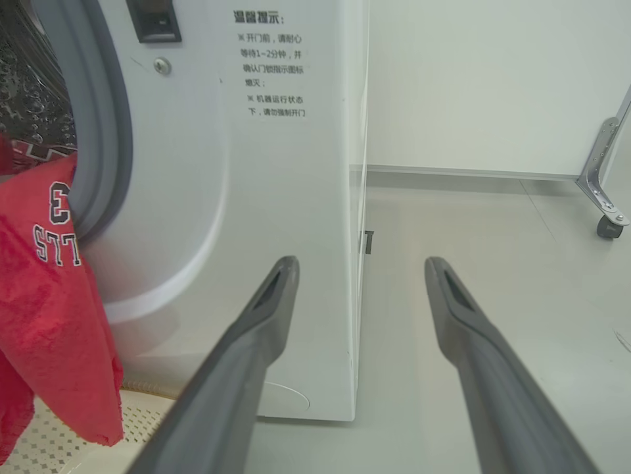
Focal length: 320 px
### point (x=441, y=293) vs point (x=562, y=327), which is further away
point (x=562, y=327)

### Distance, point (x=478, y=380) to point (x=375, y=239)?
26 in

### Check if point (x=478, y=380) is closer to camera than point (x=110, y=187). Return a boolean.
true

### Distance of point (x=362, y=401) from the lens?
18 in

